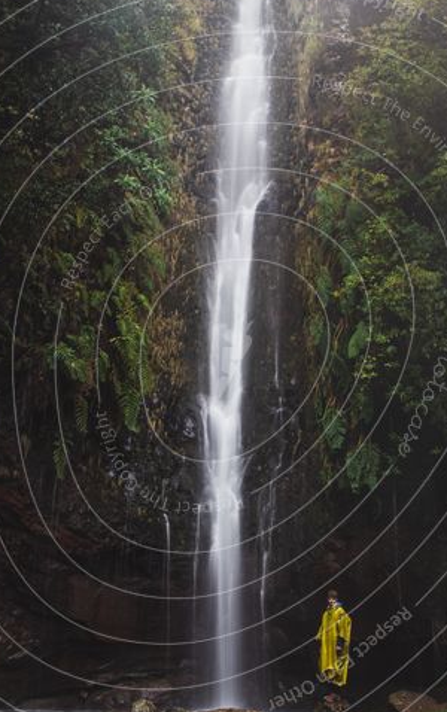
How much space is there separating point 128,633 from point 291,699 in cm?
281

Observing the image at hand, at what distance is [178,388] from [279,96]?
7542 mm

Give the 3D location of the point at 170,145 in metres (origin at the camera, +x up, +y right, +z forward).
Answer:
(4.08, -1.02, 15.59)

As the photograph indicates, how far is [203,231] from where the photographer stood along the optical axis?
15800mm

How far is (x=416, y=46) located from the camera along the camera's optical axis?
12.5 meters

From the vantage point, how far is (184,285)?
14.8 metres

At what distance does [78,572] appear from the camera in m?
12.6

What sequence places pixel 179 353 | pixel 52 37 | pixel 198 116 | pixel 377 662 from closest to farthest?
pixel 52 37 → pixel 377 662 → pixel 179 353 → pixel 198 116

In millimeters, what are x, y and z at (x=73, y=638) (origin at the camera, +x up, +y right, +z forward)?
(-4490, -2378, 12387)

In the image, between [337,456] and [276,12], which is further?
[276,12]

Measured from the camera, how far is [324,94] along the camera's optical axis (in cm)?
1581

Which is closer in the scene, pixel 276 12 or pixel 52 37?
pixel 52 37

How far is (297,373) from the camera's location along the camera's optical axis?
14.0 metres

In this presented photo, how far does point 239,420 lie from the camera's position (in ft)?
45.7

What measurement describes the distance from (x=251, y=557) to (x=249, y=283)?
5.20 metres

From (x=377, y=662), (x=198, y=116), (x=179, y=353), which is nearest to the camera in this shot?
(x=377, y=662)

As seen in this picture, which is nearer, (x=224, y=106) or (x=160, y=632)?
(x=160, y=632)

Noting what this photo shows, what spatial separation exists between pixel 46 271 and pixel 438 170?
5.85 meters

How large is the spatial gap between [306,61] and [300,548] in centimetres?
1034

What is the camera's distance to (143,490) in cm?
1327

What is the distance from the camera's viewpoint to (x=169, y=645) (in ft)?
42.1

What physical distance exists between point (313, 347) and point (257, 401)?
1.41m

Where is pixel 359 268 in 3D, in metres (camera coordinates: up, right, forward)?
(1.36, 2.14, 12.43)
